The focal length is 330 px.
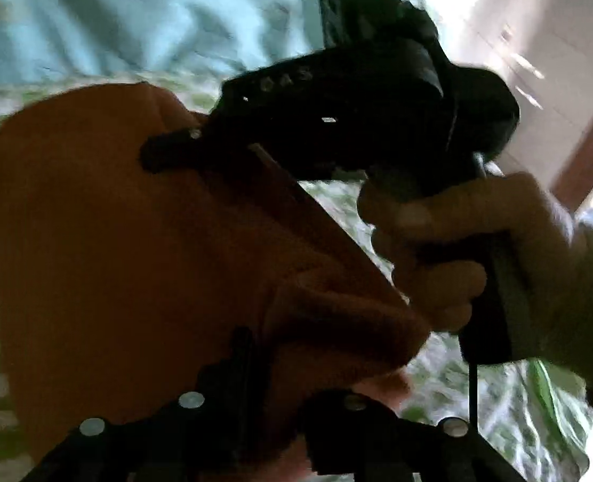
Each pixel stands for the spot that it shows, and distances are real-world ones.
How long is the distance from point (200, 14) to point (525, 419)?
599 mm

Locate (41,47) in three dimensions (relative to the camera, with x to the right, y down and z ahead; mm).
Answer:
(-278, -223, 237)

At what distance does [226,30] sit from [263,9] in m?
0.07

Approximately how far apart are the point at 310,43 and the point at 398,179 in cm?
42.2

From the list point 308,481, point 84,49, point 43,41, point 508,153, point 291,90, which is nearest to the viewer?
point 291,90

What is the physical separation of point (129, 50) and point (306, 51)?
267mm

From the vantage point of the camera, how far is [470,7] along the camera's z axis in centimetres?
80.1

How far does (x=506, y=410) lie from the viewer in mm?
261

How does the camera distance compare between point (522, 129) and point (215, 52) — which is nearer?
point (215, 52)

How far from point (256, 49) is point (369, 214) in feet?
1.23

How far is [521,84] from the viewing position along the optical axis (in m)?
1.24

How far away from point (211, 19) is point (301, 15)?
0.472 feet

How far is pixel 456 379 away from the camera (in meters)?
0.28

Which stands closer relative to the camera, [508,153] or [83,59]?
[83,59]

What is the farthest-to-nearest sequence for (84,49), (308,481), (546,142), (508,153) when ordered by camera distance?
(508,153)
(546,142)
(84,49)
(308,481)

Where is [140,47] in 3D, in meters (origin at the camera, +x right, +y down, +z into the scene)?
(-0.177, -0.229, 0.306)

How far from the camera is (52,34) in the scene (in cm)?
23.6

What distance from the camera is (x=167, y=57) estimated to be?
1.118 ft

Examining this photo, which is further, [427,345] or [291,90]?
[427,345]

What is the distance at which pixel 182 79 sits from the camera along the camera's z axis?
1.157 feet

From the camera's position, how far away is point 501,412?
25.7 centimetres

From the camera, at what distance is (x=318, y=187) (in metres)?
0.41

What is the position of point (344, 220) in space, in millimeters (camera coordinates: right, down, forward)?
(56, -24, 384)
